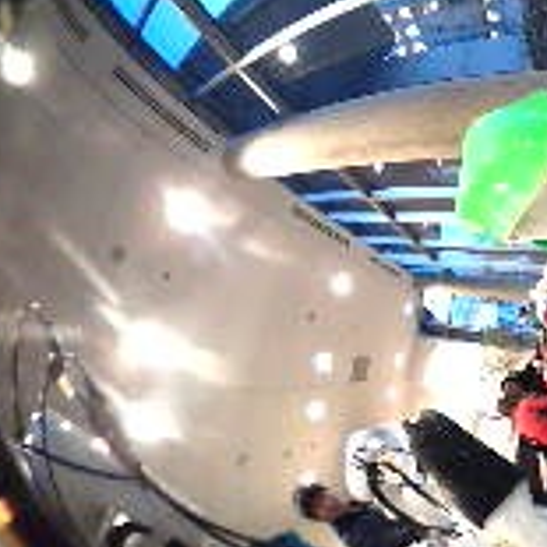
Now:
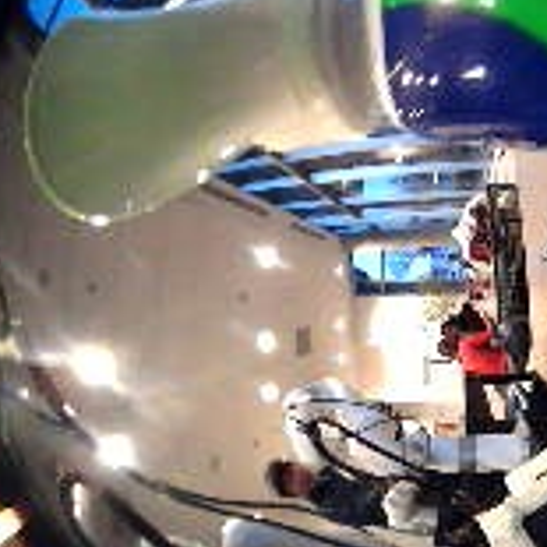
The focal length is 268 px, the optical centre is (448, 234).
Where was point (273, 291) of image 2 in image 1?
[340, 316]
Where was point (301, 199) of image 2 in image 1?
[382, 234]
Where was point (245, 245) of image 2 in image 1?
[321, 269]
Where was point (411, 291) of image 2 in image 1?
[474, 339]
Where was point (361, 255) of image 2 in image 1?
[431, 296]
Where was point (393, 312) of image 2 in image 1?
[453, 357]
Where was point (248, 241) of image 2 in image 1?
[325, 266]
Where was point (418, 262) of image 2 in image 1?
[486, 311]
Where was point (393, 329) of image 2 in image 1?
[450, 375]
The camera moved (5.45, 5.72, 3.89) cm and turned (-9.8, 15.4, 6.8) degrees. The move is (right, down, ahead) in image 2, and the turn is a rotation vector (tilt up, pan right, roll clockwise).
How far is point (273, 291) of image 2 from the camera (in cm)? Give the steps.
Same point in image 1: (340, 316)
Lens distortion: too large to triangulate
Estimated depth ~ 403.5 cm
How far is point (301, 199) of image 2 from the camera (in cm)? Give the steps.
Same point in image 1: (382, 234)
Lens distortion: too large to triangulate
Estimated depth ~ 463.9 cm
